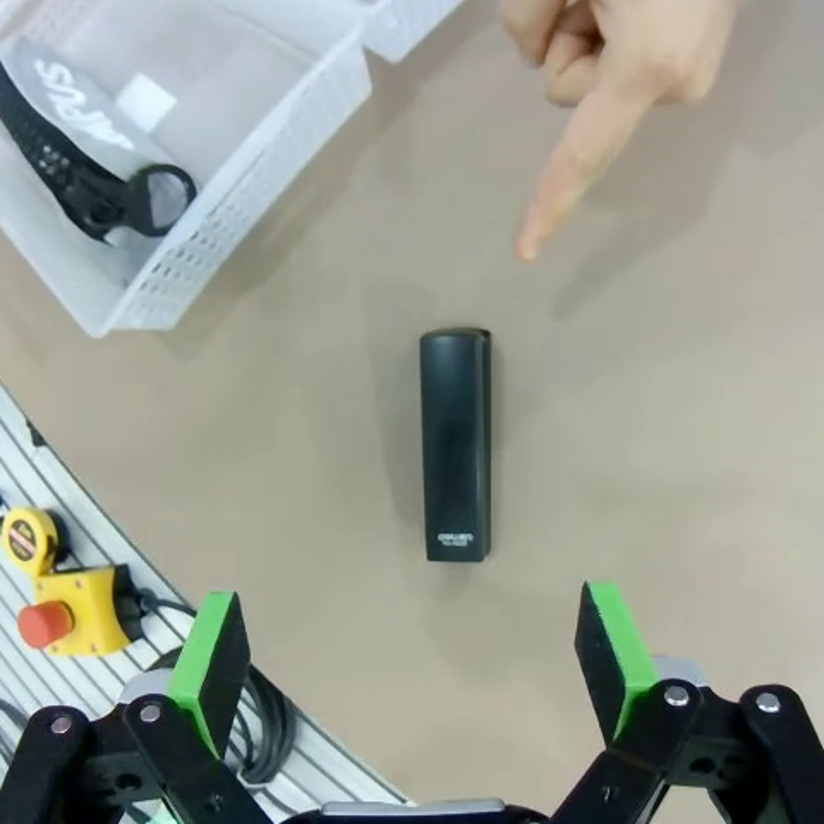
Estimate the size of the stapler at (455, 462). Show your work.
Physical span ~ 11.2 cm
Edge pixels: (455, 328), (455, 562)
Span in pixels = 562 - 328 = 234 px
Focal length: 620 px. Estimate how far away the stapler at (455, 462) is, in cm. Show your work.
Distance from the camera = focal length * physical span / span in pixels = 620 * 11.2 / 234 = 29.7 cm
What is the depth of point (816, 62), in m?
0.288
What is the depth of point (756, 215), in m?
0.300
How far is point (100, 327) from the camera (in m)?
0.289
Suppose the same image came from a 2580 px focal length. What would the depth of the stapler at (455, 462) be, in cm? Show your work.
Distance from the camera = focal length * physical span / span in pixels = 2580 * 11.2 / 234 = 123.5 cm
